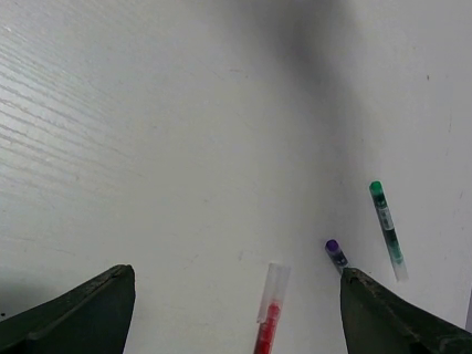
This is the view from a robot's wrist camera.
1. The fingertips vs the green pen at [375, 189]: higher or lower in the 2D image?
lower
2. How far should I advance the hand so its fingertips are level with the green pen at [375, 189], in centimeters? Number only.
21.8
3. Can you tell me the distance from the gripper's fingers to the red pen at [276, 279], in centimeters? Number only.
17.4
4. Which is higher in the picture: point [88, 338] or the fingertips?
the fingertips
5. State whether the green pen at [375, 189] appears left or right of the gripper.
right
